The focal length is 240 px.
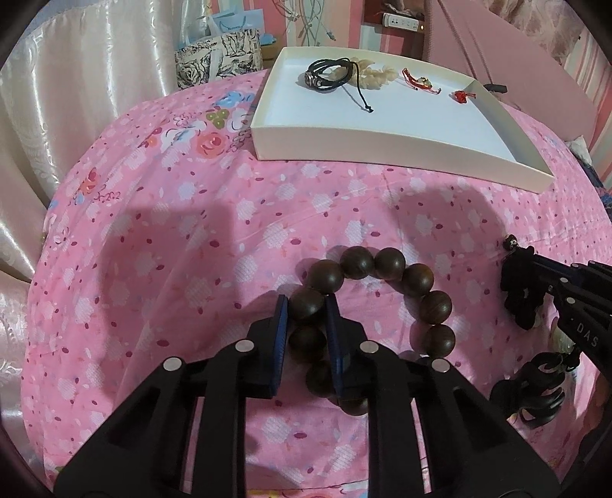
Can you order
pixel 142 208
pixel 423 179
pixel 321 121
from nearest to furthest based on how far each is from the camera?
pixel 142 208
pixel 423 179
pixel 321 121

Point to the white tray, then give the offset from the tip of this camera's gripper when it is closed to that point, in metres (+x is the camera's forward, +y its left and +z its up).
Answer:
[402, 153], offset (0.035, -0.076, 0.106)

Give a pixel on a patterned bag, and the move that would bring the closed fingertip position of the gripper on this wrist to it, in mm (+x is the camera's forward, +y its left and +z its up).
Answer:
[218, 58], offset (242, 190, 442)

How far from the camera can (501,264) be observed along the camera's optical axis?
0.441 ft

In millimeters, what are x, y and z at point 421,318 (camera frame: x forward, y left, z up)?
(118, -66, -42)

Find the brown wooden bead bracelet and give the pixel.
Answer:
(417, 280)

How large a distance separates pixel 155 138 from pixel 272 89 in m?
0.133

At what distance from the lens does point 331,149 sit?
0.553 feet

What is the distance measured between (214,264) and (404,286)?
11.0 cm

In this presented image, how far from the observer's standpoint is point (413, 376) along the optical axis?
0.063 meters

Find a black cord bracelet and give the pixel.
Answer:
[329, 73]

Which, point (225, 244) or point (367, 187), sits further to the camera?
point (367, 187)

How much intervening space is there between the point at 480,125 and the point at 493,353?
29.1cm

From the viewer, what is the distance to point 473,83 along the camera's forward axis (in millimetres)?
256

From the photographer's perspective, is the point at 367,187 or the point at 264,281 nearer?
the point at 264,281

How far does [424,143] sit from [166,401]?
0.207 meters

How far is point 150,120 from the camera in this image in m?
0.224

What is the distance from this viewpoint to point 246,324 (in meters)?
0.118

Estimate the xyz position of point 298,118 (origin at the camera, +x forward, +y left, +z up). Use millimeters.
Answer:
(209, 7, 124)

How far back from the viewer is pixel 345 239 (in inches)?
5.77

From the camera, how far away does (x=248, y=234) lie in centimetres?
14.3
